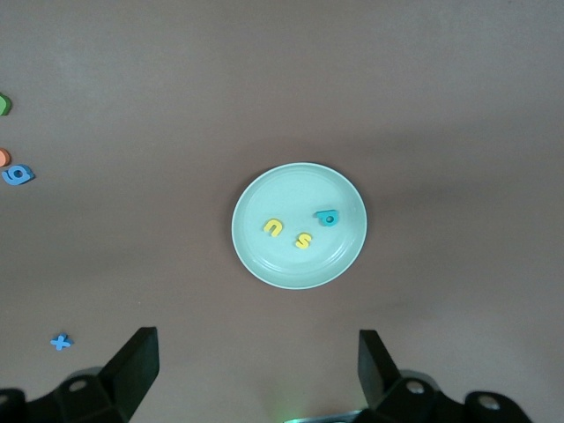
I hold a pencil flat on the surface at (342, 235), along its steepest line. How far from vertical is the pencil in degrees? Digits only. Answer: 72
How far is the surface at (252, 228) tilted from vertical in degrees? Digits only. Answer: 80
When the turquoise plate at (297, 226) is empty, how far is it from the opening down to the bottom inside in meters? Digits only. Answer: 0.021
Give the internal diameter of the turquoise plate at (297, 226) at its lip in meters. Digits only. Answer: 0.188
